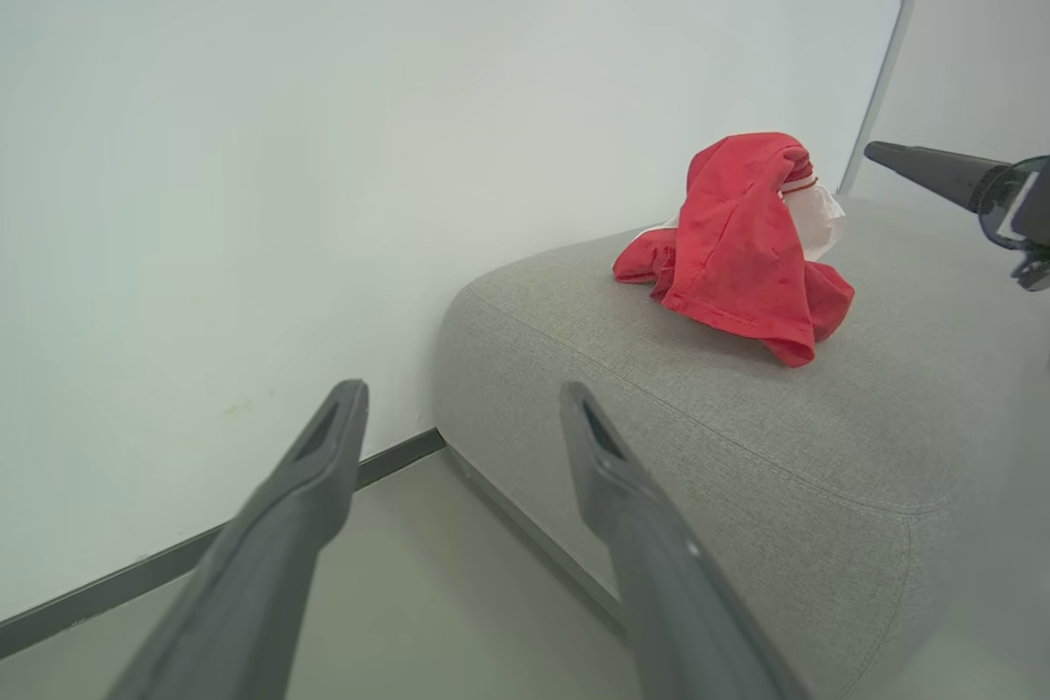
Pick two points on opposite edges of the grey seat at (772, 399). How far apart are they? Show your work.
Physical size ≈ 48.8 cm
Edge pixels: (513, 264), (973, 504)
Size in pixels = sqrt((973 - 513)^2 + (504 - 264)^2) = 519 px
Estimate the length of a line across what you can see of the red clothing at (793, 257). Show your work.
Physical size ≈ 17.0 cm
Edge pixels: (686, 198), (853, 291)
Size in pixels = sqrt((853 - 686)^2 + (291 - 198)^2) = 191 px
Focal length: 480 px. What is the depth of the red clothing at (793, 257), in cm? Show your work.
Depth = focal length * physical size / size in pixels = 480 * 17.0 / 191 = 42.7 cm
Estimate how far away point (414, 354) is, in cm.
72.9
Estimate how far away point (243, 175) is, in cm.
47.2
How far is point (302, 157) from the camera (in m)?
0.497
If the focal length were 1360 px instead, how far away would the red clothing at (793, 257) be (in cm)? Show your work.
Depth = focal length * physical size / size in pixels = 1360 * 17.0 / 191 = 121.0 cm
